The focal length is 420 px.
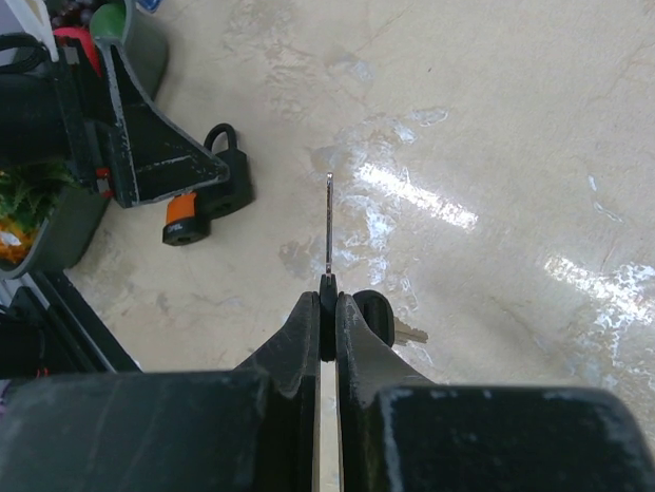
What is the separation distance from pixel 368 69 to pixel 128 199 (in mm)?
208

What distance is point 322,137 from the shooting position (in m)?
0.346

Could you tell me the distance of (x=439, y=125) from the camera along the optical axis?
29.5 centimetres

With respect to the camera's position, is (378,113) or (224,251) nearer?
(378,113)

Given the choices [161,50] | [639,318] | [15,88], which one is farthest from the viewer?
[161,50]

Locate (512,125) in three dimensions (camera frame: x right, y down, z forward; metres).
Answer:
(0.121, -0.079, 0.269)

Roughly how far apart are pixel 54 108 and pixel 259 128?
169 mm

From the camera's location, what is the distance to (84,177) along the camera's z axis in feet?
0.877

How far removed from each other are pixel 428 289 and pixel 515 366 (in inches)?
2.77

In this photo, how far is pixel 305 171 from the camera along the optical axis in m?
0.349

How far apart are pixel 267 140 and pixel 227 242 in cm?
9.9

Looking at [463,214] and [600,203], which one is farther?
[463,214]

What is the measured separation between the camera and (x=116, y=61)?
237 millimetres

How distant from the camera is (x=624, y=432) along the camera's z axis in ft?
0.100

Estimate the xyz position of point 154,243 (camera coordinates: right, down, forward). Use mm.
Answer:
(-181, -3, 435)

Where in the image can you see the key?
[328, 221]

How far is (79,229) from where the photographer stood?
473 millimetres

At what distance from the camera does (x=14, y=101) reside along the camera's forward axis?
0.244 metres
